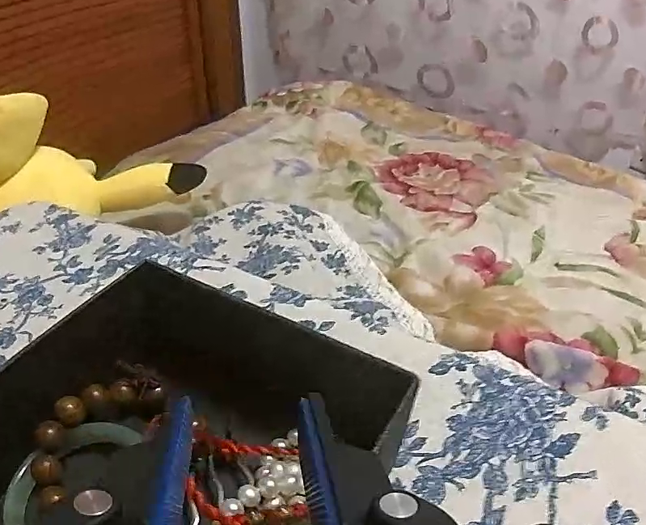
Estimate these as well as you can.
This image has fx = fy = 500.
Which has the lower depth value, pixel <204, 265> or pixel <610, 247>?
A: pixel <610, 247>
B: pixel <204, 265>

B

please estimate depth for pixel <284, 433>
A: 2.2 inches
B: 4.1 inches
C: 14.5 inches
D: 7.8 inches

D

From the camera, how far is pixel <371, 346>?
A: 15.4 inches
B: 3.7 inches
C: 9.6 inches
D: 6.0 inches

C

In this picture, how far from the camera is pixel <565, 149>?
A: 30.3 inches
B: 46.2 inches
C: 70.4 inches
D: 19.9 inches

C

how much further is pixel <445, 153> than pixel <86, 223> from the cam
A: 50.7 inches
B: 31.6 inches

B

How far is pixel <86, 223> away from pixel <204, 265>?
A: 10.0 inches
B: 6.8 inches
C: 4.6 inches

C

